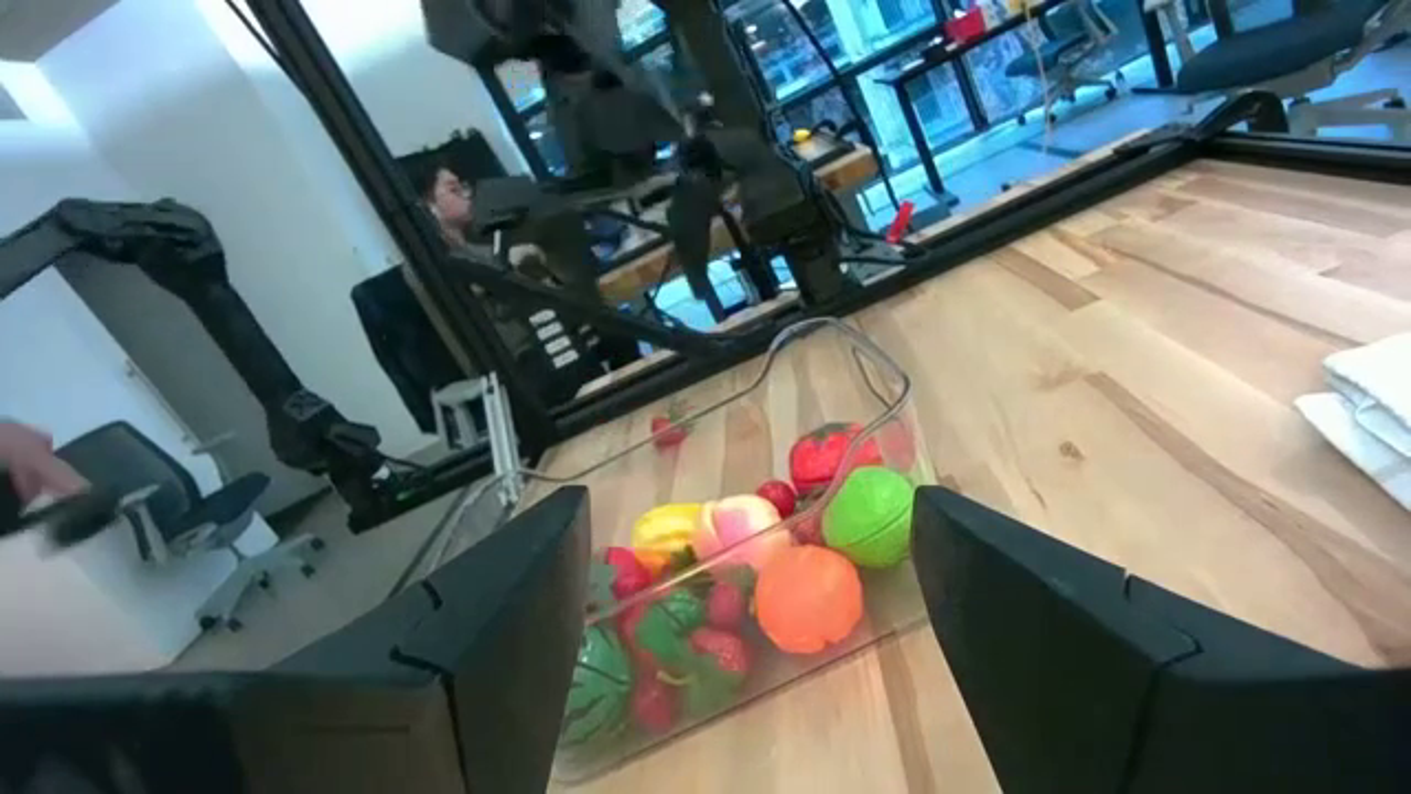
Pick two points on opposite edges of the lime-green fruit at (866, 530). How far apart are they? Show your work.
True span: about 4.2 cm
Edges: (864, 565), (871, 468)
Span in pixels = sqrt((871 - 864)^2 + (565 - 468)^2) = 97 px
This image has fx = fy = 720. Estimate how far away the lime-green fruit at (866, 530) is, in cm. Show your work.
Distance from the camera = focal length * true span / span in pixels = 720 * 4.2 / 97 = 31.2 cm
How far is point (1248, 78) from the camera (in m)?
2.172
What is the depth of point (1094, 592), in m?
0.071
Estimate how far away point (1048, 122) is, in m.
3.516
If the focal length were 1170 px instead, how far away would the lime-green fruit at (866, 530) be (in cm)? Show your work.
Distance from the camera = focal length * true span / span in pixels = 1170 * 4.2 / 97 = 50.7 cm
